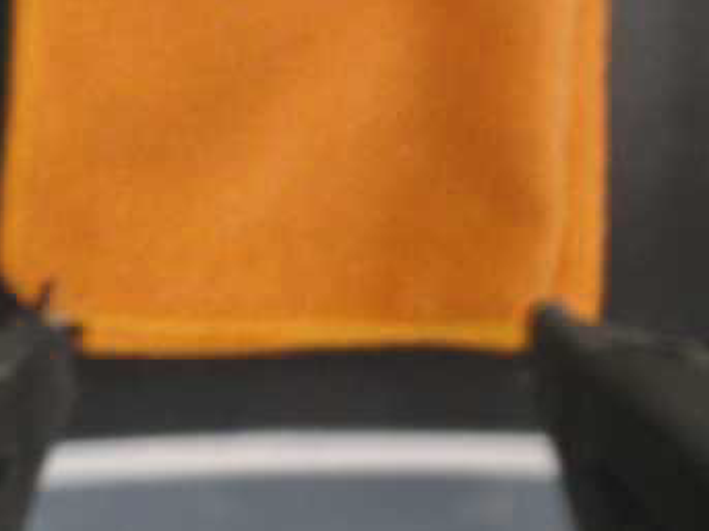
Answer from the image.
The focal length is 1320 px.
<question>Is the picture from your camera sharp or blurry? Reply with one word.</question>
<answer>Blurry</answer>
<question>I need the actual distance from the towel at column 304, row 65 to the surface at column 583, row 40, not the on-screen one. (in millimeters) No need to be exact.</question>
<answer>74 mm</answer>
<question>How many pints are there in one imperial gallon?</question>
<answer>Eight pints</answer>
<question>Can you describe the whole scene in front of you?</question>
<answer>A bright orange cloth with stitched-looking edges fills most of the view, lying against a dark surface. Two dark gripper fingers reach in from the lower left and lower right, near the cloth's bottom corners. Between them at the bottom is a grey-blue object or surface with a whitish edge.</answer>
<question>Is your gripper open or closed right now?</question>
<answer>My gripper is open, with its two fingers spread wide apart.</answer>
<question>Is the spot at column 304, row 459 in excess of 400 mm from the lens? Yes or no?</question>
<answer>No</answer>
